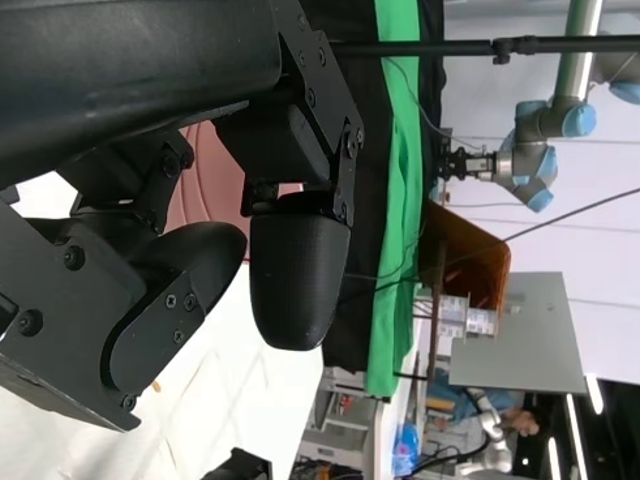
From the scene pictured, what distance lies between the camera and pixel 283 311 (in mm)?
140

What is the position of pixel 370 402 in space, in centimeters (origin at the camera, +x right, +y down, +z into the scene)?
(12.4, 40.1, 130.3)

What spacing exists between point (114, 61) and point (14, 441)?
278 mm

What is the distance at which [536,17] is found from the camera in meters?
1.599

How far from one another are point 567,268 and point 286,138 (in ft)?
7.282

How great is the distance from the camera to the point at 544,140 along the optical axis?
50.04 inches

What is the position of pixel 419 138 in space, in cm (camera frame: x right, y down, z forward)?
(20.9, -21.5, 110.4)

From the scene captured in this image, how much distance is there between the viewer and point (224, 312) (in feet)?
1.710

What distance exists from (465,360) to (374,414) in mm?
369

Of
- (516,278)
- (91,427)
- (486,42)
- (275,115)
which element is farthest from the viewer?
(516,278)

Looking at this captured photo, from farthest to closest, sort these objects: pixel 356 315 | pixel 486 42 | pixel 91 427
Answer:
pixel 356 315 → pixel 486 42 → pixel 91 427

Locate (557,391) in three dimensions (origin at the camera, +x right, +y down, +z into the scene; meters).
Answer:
(0.620, 0.398, 1.400)

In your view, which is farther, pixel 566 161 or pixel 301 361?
pixel 566 161

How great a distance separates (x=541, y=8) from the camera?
155.3cm

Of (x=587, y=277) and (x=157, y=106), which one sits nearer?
(x=157, y=106)

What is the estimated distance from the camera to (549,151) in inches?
50.62

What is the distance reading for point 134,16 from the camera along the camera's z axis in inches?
2.66

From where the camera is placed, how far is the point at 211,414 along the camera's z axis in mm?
508

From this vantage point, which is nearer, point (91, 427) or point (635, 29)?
point (91, 427)

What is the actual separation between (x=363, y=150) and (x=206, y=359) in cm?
56.1

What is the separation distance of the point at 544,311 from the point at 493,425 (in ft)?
3.748

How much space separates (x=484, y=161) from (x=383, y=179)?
506 millimetres

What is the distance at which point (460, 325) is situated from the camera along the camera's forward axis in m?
1.127
